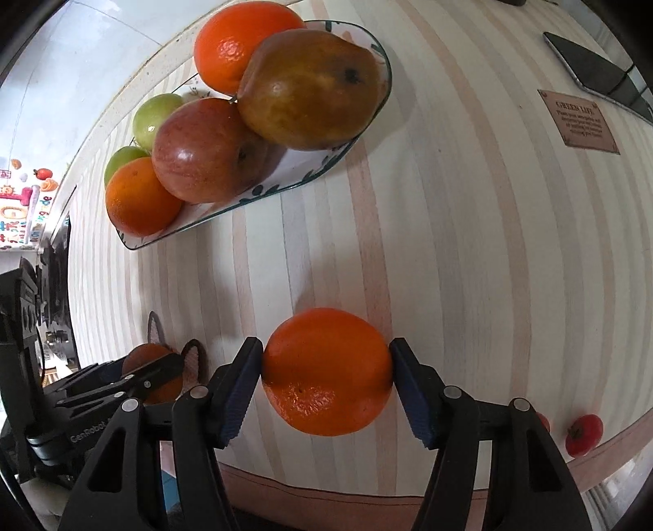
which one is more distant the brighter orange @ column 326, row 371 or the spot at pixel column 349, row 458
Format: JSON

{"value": "spot at pixel column 349, row 458"}

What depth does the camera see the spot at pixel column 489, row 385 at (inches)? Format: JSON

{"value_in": 4.4}

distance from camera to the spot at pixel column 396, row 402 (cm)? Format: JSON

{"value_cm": 13.0}

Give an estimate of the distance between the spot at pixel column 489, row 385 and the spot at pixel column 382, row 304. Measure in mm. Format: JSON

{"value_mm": 81}

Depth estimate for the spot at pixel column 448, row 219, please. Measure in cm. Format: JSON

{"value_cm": 12.0}

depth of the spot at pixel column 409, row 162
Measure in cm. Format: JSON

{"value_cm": 12.6}

